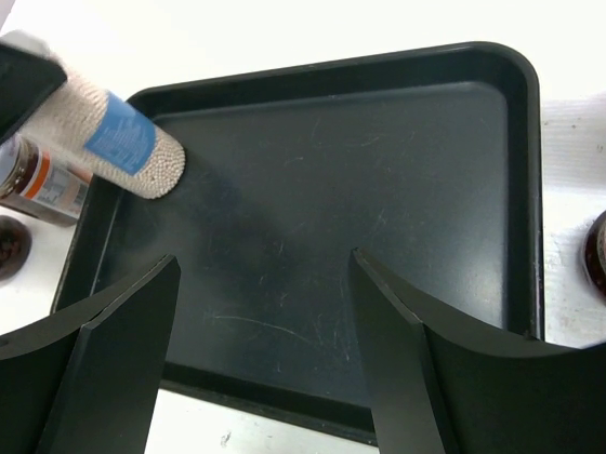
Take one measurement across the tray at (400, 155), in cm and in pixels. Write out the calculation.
Actual span ≈ 24.1 cm
Opposite edges: (292, 68), (301, 424)
Apparent span = √((301 − 292)² + (424 − 68)²) = 356 px
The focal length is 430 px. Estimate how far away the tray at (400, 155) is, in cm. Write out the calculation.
Distance = focal length × actual span ÷ apparent span = 430 × 24.1 ÷ 356 = 29.1 cm
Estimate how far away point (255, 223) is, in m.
0.317
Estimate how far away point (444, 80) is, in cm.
28.7
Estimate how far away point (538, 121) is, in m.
0.233
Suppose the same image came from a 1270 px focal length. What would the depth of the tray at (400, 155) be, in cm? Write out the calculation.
Distance = focal length × actual span ÷ apparent span = 1270 × 24.1 ÷ 356 = 86.0 cm
